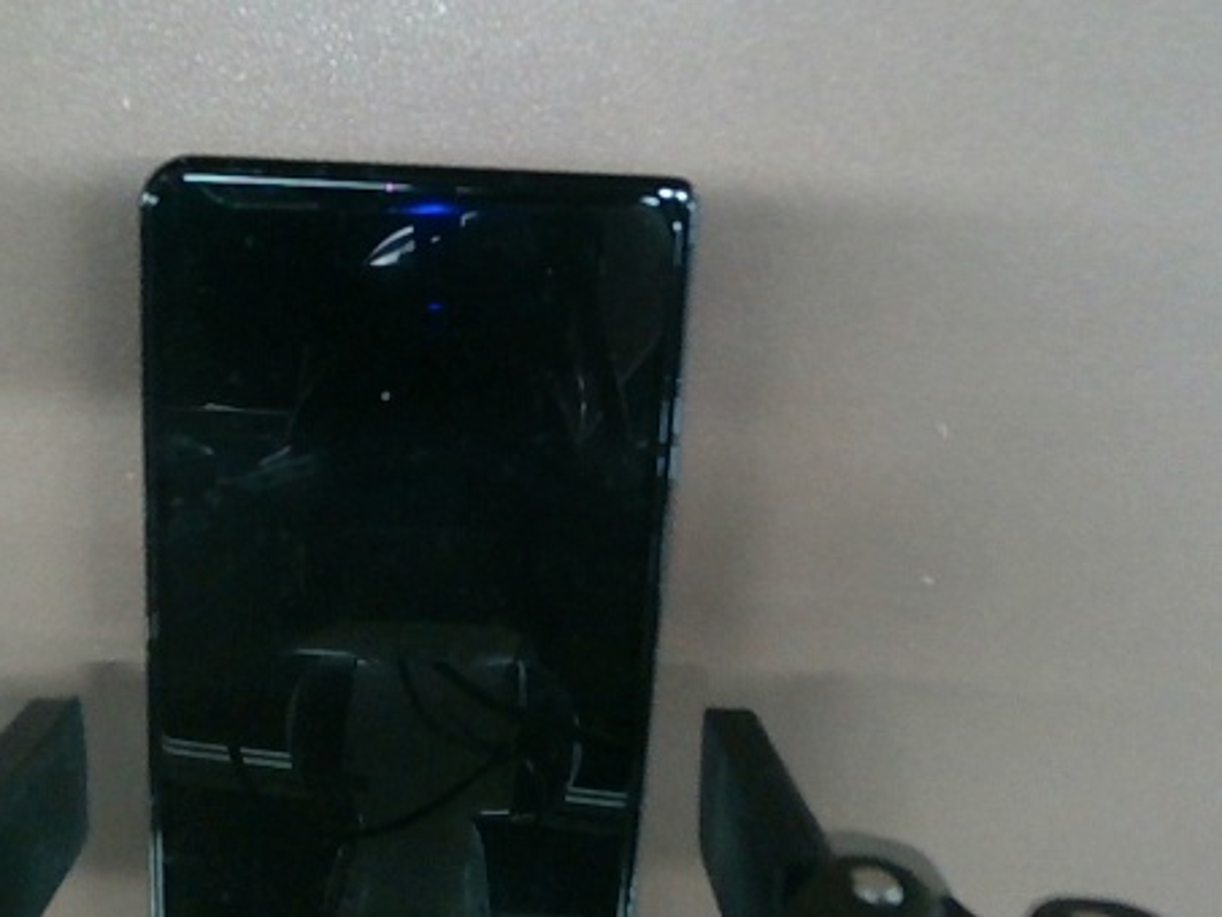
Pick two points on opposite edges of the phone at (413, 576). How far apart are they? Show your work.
Actual size: about 6.9 cm
Opposite edges: (150, 576), (658, 576)
Size in the image = 658 - 150 = 508 px
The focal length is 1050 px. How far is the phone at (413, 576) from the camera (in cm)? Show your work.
Depth = focal length * actual size / size in the image = 1050 * 6.9 / 508 = 14.3 cm
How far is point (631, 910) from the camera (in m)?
0.15
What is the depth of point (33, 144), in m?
0.14
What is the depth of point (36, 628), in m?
0.15
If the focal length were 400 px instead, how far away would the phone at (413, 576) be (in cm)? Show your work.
Depth = focal length * actual size / size in the image = 400 * 6.9 / 508 = 5.4 cm
